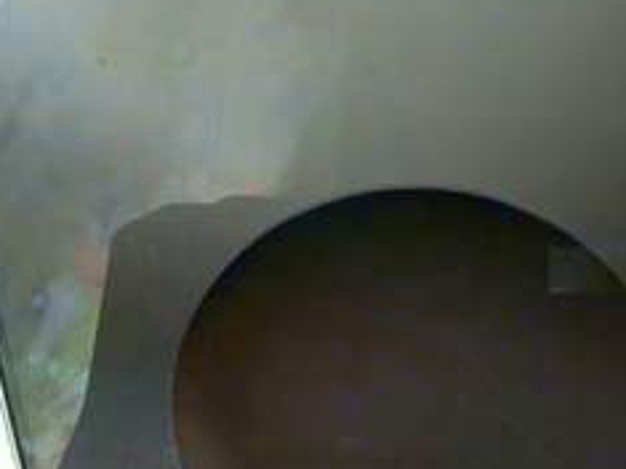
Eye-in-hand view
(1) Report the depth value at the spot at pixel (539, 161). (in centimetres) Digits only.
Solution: 7.1
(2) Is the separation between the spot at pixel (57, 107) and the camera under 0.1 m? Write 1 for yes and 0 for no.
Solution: 1
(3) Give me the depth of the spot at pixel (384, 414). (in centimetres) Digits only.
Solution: 8.1
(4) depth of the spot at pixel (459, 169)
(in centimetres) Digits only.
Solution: 7.3
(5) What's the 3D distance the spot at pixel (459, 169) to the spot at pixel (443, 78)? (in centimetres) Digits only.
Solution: 0.8
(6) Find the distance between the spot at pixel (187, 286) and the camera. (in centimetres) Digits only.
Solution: 7.9
